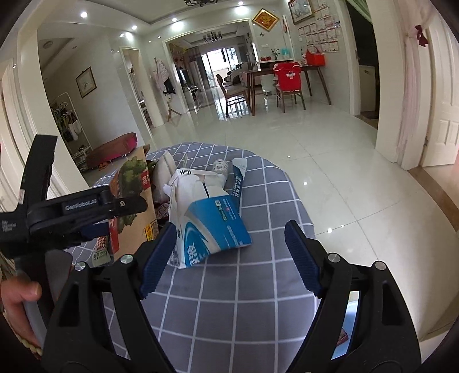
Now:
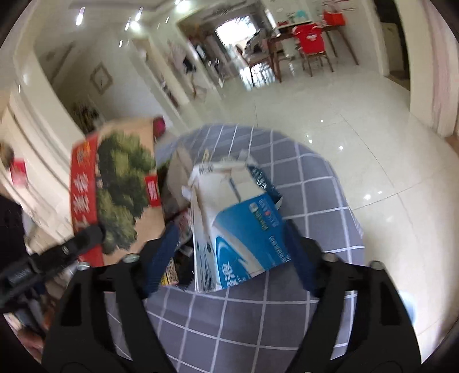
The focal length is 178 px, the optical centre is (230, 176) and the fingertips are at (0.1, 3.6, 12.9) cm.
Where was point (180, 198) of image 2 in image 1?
[162, 193]
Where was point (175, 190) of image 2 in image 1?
[159, 185]
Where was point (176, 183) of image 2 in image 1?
[160, 180]
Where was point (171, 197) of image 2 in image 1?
[155, 189]
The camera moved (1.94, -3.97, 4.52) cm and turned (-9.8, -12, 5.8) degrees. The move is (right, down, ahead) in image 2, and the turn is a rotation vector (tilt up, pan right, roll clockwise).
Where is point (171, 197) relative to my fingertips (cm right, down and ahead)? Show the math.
In image 1: (155, 189)
Lens distortion: small
With the camera's turn undone = (155, 189) rotated by (9.8, 12, -5.8) degrees = (196, 164)
Shift in y = 164 - 197 = -33 px
Pixels from centre = 164 - 176 = -12 px
Depth = (focal length × move down - pixels from centre × move ahead) / shift = (178 × (-3.97) - (-12) × 4.52) / (-33) = (-706.66 - (-54.24)) / (-33) = -652.42 / (-33) = 19.8 cm
Right of the camera ≈ -6.9 cm
Down from the camera ≈ 2.4 cm
From the fingertips = (right, down, depth) - fingertips = (-6.9, 2.4, 19.8) - (0.1, 3.6, 12.9) = (-7.0, -1.2, 6.9) cm
Would the fingertips close on that exact spot? no
